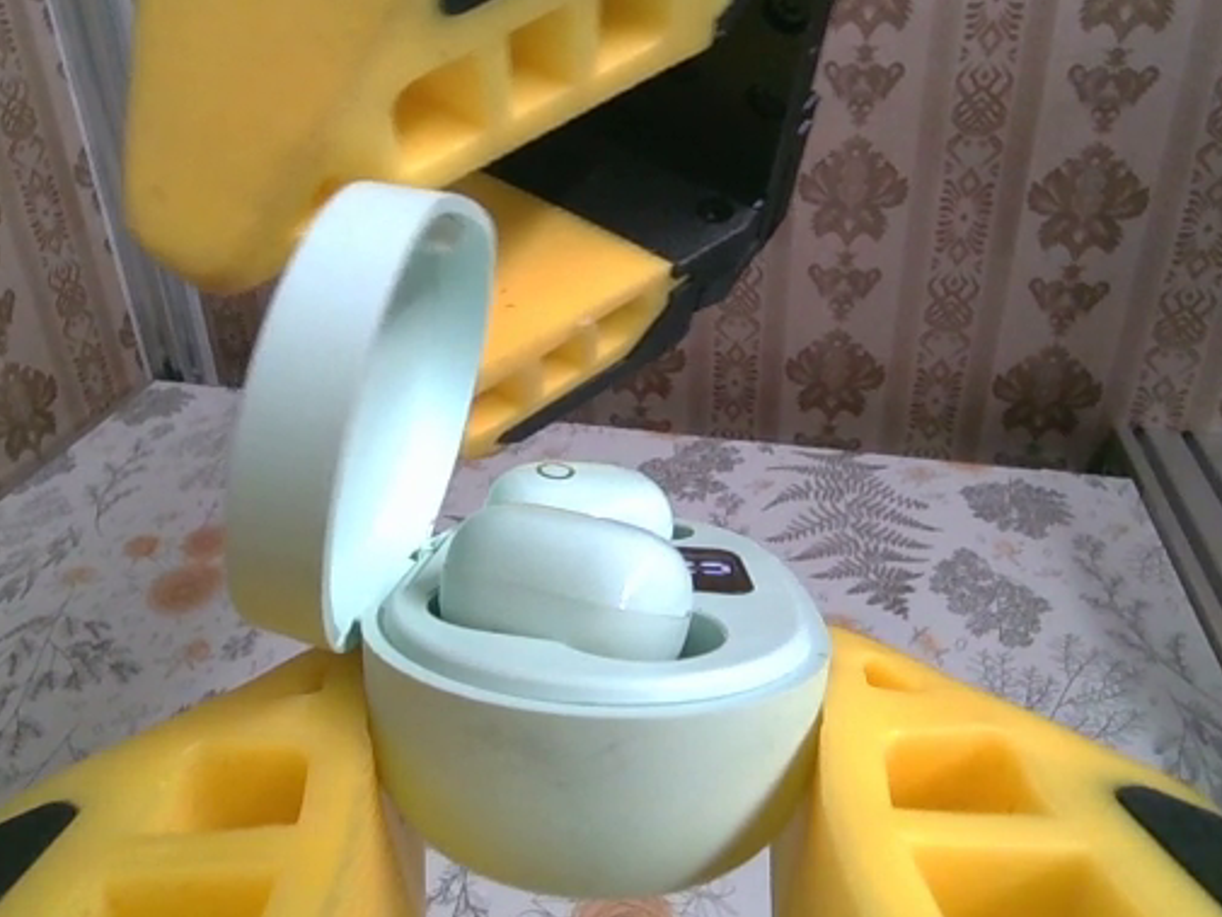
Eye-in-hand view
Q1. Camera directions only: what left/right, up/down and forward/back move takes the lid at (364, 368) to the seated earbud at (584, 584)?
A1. 0.015m right / 0.016m down / 0.008m forward.

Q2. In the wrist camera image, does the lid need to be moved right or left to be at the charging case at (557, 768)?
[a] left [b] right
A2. b

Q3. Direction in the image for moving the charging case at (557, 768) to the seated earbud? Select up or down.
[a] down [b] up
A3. b

